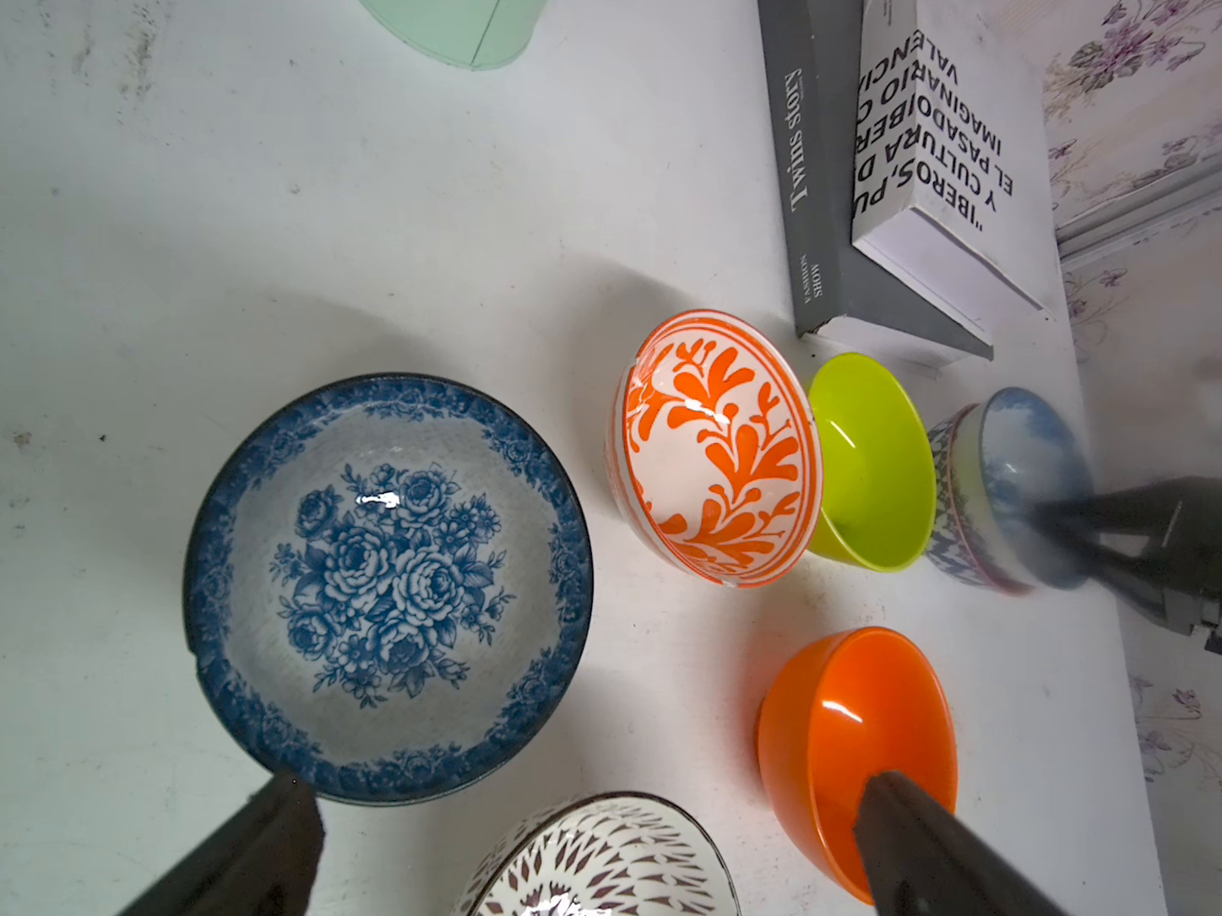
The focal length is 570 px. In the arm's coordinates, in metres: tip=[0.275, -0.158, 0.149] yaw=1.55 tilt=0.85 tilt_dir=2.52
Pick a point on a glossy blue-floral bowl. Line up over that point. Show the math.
Glossy blue-floral bowl: pixel (386, 589)
Spot straight below the gripper: (406, 700)
Offset right in the picture ≈ -0.006 m
Offset up in the picture ≈ 0.036 m
Picture right, in the arm's axes = (cos(yaw), sin(yaw)) = (cos(1.55), sin(1.55)) = (0.021, 1.000)
Picture up, in the arm's axes = (-sin(yaw), cos(yaw)) = (-1.000, 0.021)
Move = offset right * picture right + offset up * picture up = -0.006 * (0.021, 1.000) + 0.036 * (-1.000, 0.021) = (-0.036, -0.005) m
Target = tip + move = (0.275, -0.158) + (-0.036, -0.005) = (0.239, -0.163) m
Length of the move = sqrt((-0.036)^2 + (-0.005)^2) = 0.036 m
Lined up to begin with (within 0.02 m)? 0.036 >= 0.02, so no
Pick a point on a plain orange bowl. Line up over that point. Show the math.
Plain orange bowl: pixel (853, 709)
Spot straight below the gripper: (406, 700)
Offset right in the picture ≈ 0.237 m
Offset up in the picture ≈ -0.023 m
Picture right, in the arm's axes = (cos(yaw), sin(yaw)) = (cos(1.55), sin(1.55)) = (0.021, 1.000)
Picture up, in the arm's axes = (-sin(yaw), cos(yaw)) = (-1.000, 0.021)
Move = offset right * picture right + offset up * picture up = 0.237 * (0.021, 1.000) + (-0.023) * (-1.000, 0.021) = (0.028, 0.237) m
Target = tip + move = (0.275, -0.158) + (0.028, 0.237) = (0.303, 0.079) m
Length of the move = sqrt(0.028^2 + 0.237^2) = 0.239 m
Lined up to begin with (within 0.02 m)? 0.239 >= 0.02, so no
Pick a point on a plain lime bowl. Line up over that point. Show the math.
Plain lime bowl: pixel (876, 519)
Spot straight below the gripper: (406, 700)
Offset right in the picture ≈ 0.269 m
Offset up in the picture ≈ 0.076 m
Picture right, in the arm's axes = (cos(yaw), sin(yaw)) = (cos(1.55), sin(1.55)) = (0.021, 1.000)
Picture up, in the arm's axes = (-sin(yaw), cos(yaw)) = (-1.000, 0.021)
Move = offset right * picture right + offset up * picture up = 0.269 * (0.021, 1.000) + 0.076 * (-1.000, 0.021) = (-0.070, 0.271) m
Target = tip + move = (0.275, -0.158) + (-0.070, 0.271) = (0.205, 0.113) m
Length of the move = sqrt((-0.070)^2 + 0.271^2) = 0.280 m
Lined up to begin with (within 0.02 m)? 0.280 >= 0.02, so no
